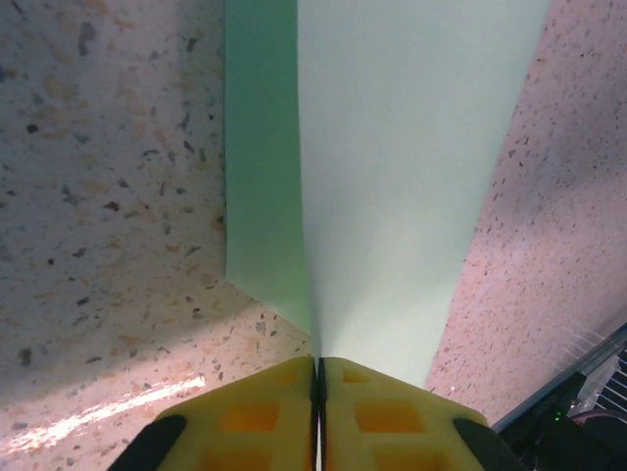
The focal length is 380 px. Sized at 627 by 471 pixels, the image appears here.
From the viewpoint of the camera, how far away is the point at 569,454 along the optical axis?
1.156 ft

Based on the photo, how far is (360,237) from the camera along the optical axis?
0.117 m

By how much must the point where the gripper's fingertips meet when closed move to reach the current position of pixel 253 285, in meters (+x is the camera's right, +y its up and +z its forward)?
(-0.017, 0.021, 0.010)

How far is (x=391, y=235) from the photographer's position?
12.6 cm

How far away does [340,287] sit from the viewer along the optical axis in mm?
120

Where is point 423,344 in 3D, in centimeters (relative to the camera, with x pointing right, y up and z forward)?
(5.0, -5.0, 17.4)

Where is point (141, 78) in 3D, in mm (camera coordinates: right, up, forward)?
(-31, 28, 68)

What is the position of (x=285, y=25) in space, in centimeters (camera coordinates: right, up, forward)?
(-0.6, 4.3, 7.8)

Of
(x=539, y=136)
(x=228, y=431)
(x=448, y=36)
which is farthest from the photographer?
(x=539, y=136)

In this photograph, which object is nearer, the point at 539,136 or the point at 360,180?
the point at 360,180

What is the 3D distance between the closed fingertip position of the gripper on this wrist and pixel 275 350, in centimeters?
3.0

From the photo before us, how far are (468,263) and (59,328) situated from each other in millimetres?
154

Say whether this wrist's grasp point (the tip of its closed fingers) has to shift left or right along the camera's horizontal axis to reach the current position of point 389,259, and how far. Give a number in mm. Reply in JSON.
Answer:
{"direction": "right", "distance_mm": 25}

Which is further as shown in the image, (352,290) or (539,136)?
(539,136)

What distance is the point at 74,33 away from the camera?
0.060 metres

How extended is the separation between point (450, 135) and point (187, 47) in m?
0.087

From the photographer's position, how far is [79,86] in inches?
2.50

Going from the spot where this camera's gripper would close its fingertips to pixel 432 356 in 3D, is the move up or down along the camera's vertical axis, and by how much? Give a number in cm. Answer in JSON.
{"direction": "down", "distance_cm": 2.6}

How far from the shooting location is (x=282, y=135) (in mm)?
87

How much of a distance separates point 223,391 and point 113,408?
1.68 inches

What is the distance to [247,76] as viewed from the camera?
0.078 m

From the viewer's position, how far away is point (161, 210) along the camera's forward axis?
80 mm

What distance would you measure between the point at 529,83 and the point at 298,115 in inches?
4.06

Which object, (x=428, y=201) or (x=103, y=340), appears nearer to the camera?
(x=103, y=340)

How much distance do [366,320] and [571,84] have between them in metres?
0.131

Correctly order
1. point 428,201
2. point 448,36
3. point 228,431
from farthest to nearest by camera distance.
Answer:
1. point 428,201
2. point 448,36
3. point 228,431

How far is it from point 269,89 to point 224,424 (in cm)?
6.6
